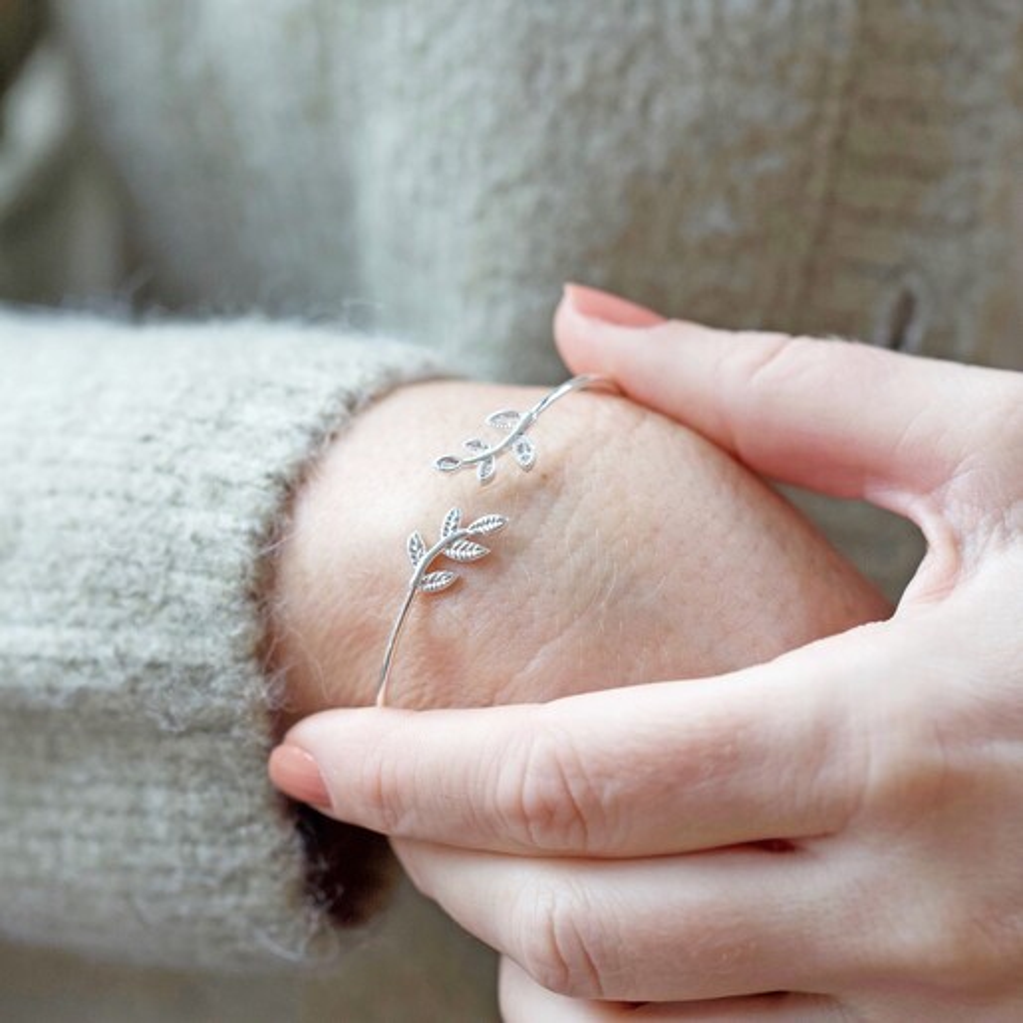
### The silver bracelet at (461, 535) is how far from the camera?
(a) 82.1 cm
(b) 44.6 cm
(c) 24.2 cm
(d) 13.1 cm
(c)

